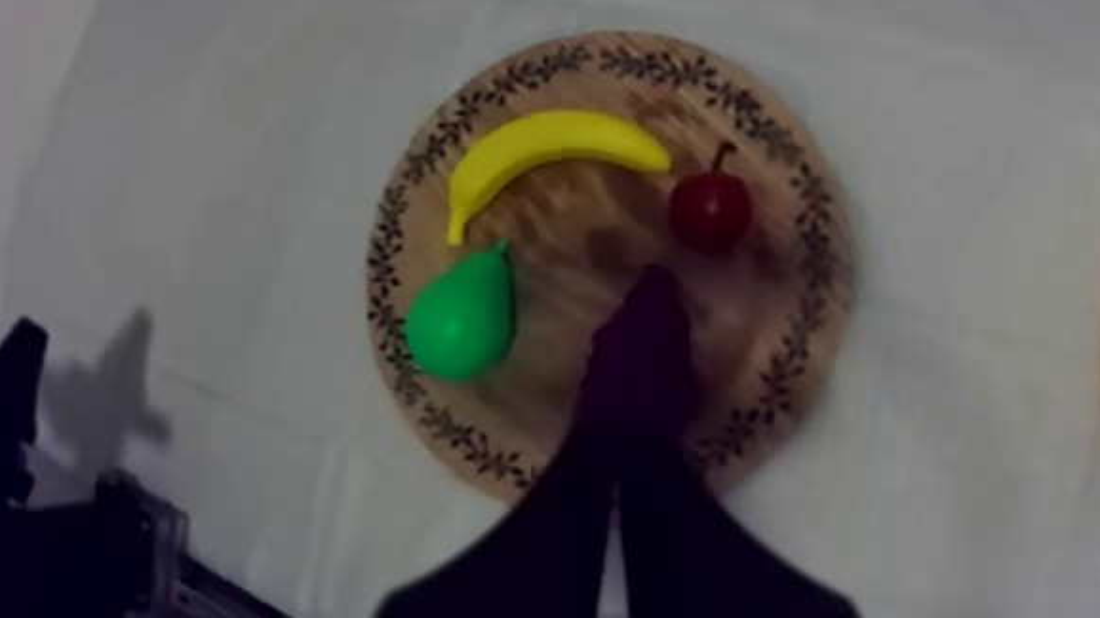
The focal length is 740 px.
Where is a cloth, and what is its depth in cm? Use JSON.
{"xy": [988, 38], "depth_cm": 43.2}
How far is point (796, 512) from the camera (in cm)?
40.9
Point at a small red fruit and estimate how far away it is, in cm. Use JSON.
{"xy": [708, 206], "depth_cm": 39.9}
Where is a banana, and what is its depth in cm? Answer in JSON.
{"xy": [552, 135], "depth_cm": 42.8}
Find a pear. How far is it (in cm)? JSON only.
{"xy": [459, 324], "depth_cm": 40.2}
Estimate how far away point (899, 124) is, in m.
0.434
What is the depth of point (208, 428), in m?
0.482
